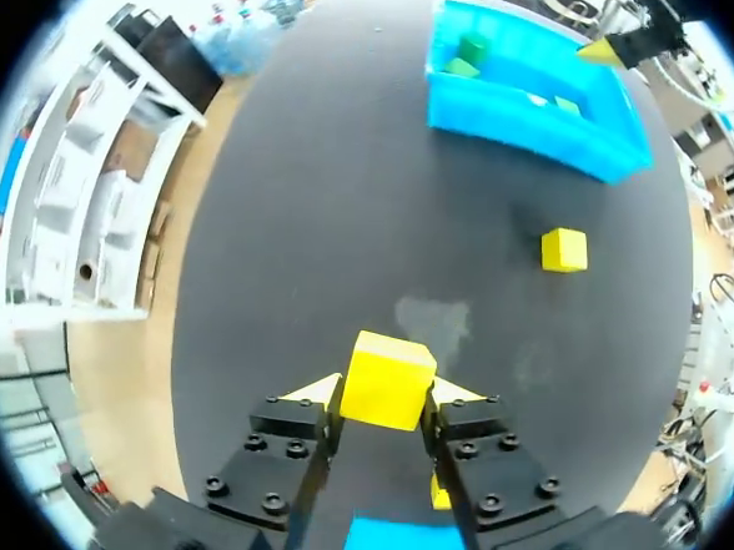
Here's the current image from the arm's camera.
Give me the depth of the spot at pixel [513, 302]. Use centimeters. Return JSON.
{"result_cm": 19.2}
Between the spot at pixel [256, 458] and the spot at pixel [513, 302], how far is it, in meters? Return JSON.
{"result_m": 0.207}
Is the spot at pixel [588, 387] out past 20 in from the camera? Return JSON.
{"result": false}
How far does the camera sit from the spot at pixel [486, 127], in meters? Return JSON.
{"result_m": 0.188}
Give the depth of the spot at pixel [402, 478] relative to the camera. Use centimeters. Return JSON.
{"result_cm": 18.7}
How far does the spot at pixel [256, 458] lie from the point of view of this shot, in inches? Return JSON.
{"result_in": 2.2}
